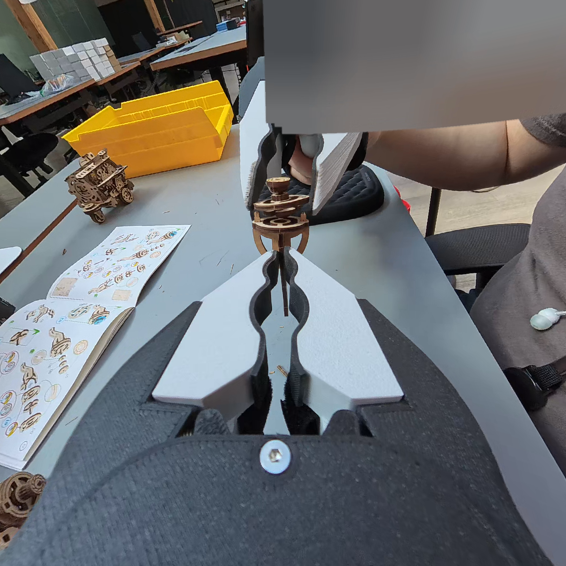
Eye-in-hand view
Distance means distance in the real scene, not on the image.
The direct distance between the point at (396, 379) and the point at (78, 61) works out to 3.587m.
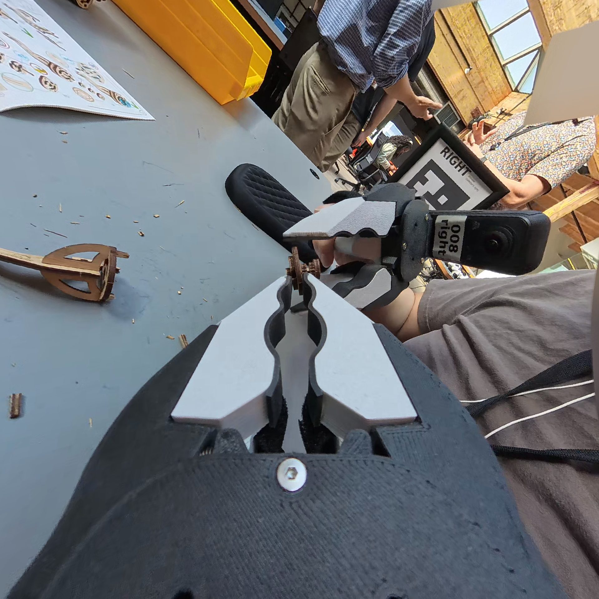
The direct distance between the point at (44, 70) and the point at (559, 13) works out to 5.195m.
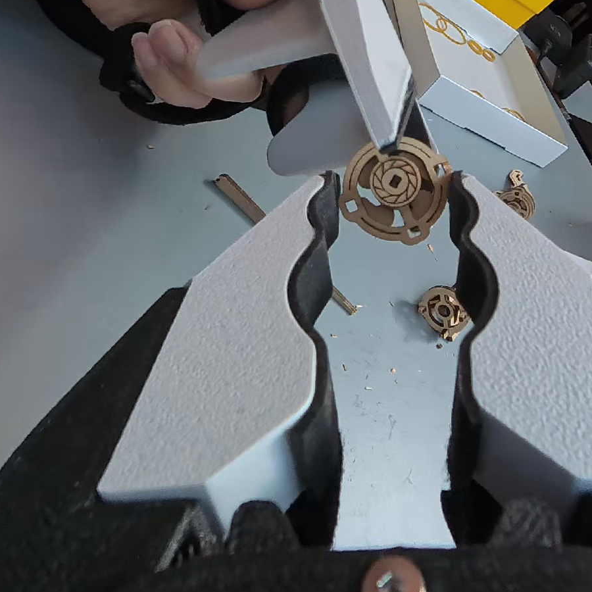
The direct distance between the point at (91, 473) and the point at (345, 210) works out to 0.090m.
